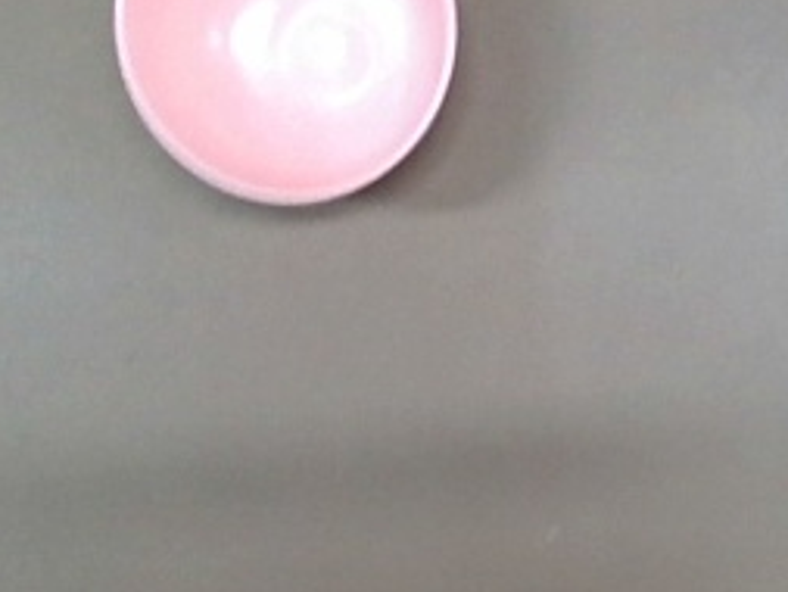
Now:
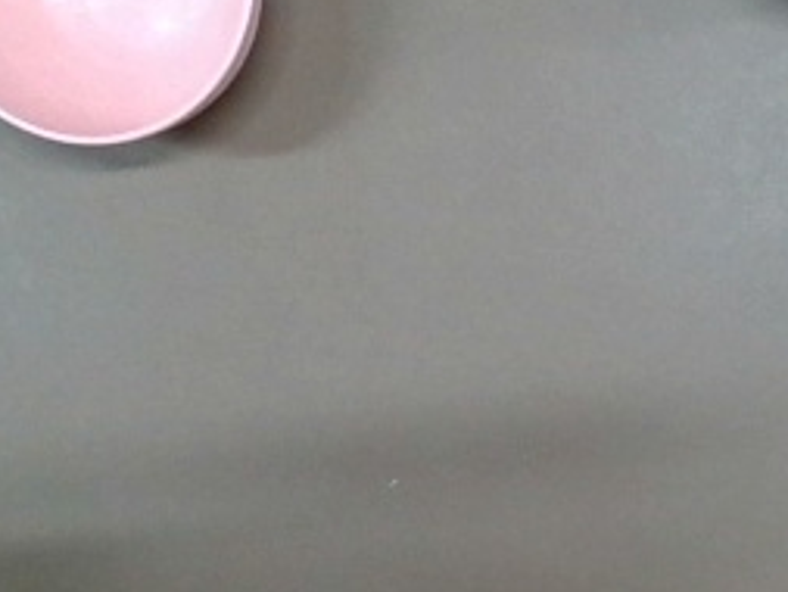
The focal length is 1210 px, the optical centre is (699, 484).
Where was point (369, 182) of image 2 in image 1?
[541, 240]
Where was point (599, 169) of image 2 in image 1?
[768, 233]
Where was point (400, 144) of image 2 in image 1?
[573, 205]
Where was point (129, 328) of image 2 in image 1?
[298, 378]
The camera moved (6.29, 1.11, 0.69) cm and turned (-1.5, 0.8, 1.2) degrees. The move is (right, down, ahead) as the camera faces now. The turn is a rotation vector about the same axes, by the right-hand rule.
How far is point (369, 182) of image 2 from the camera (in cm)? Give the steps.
In image 1: (541, 240)
Lens distortion: small
Corrected for the turn = (541, 240) rotated by (1.5, -0.8, -1.2) degrees = (517, 210)
Parallax in x = 517 - 369 = 148 px
Pixels from centre = 517 - 699 = -182 px
Depth = (focal length * move right - pixels from centre * move ahead) / parallax = (1210 * 6.29 - (-182) * 0.69) / 148 = (7610.9 - (-125.58)) / 148 = 7736.48 / 148 = 52.3 cm
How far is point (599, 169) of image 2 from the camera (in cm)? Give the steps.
In image 1: (768, 233)
Lens distortion: small
Corrected for the turn = (768, 233) rotated by (1.5, -0.8, -1.2) degrees = (746, 199)
Parallax in x = 746 - 599 = 147 px
Pixels from centre = 746 - 699 = 47 px
Depth = (focal length * move right - pixels from centre * move ahead) / parallax = (1210 * 6.29 - 47 * 0.69) / 147 = (7610.9 - 32.43) / 147 = 7578.47 / 147 = 51.6 cm
